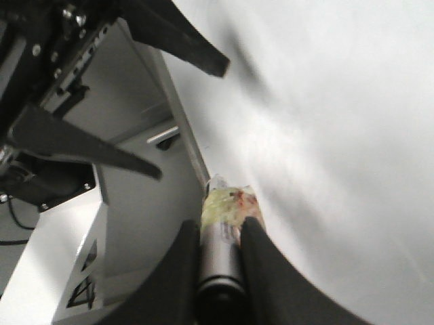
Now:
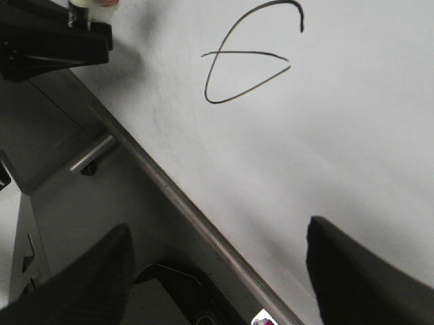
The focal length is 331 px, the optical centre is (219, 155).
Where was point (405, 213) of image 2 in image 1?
out of view
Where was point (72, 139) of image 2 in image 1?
[156, 112]
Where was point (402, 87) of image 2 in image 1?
out of view
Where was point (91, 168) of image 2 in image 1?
[167, 143]
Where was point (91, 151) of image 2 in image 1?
[169, 127]
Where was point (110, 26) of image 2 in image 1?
moved
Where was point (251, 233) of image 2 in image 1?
out of view
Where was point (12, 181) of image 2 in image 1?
[96, 185]
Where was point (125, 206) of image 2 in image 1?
[185, 190]
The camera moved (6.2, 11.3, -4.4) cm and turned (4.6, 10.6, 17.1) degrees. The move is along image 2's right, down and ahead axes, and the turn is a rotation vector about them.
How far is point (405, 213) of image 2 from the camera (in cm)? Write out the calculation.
Match in image 1: out of view, so can't triangulate
Depth by eye ≈ 18.7 cm
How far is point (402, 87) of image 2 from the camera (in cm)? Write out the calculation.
Match in image 1: out of view, so can't triangulate
Depth by eye ≈ 17.1 cm
